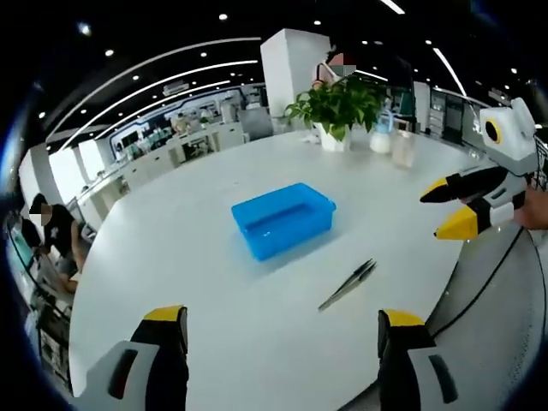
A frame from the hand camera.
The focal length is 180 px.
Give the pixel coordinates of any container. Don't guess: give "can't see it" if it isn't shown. (282, 219)
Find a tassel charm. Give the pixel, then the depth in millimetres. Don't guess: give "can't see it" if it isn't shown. can't see it
